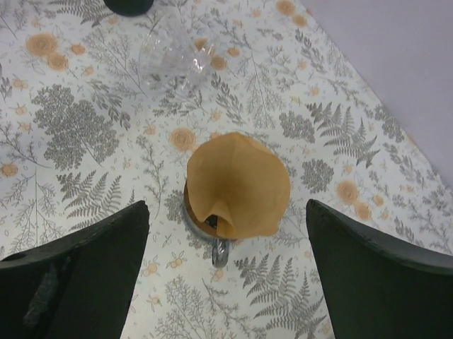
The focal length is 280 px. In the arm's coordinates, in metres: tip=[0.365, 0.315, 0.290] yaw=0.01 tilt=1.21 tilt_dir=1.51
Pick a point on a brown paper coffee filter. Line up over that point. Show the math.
Brown paper coffee filter: pixel (238, 183)
Going straight down, the gripper lands at: (197, 246)
Offset right in the picture ≈ 0.035 m
Offset up in the picture ≈ 0.058 m
Picture right, in the arm's axes = (cos(yaw), sin(yaw)) = (cos(0.01), sin(0.01)) = (1.000, 0.010)
Picture up, in the arm's axes = (-sin(yaw), cos(yaw)) = (-0.010, 1.000)
Move = offset right * picture right + offset up * picture up = 0.035 * (1.000, 0.010) + 0.058 * (-0.010, 1.000) = (0.034, 0.058) m
Goal = tip + move = (0.365, 0.315) + (0.034, 0.058) = (0.399, 0.373) m
Distance to move = sqrt(0.034^2 + 0.058^2) = 0.067 m
Already lined up (within 0.02 m)? 0.067 >= 0.02, so no
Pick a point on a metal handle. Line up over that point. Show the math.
Metal handle: pixel (221, 246)
Going straight down, the gripper lands at: (197, 246)
Offset right in the picture ≈ 0.023 m
Offset up in the picture ≈ -0.006 m
Picture right, in the arm's axes = (cos(yaw), sin(yaw)) = (cos(0.01), sin(0.01)) = (1.000, 0.010)
Picture up, in the arm's axes = (-sin(yaw), cos(yaw)) = (-0.010, 1.000)
Move = offset right * picture right + offset up * picture up = 0.023 * (1.000, 0.010) + (-0.006) * (-0.010, 1.000) = (0.023, -0.006) m
Goal = tip + move = (0.365, 0.315) + (0.023, -0.006) = (0.388, 0.309) m
Distance to move = sqrt(0.023^2 + (-0.006)^2) = 0.024 m
Already lined up (within 0.02 m)? 0.024 >= 0.02, so no
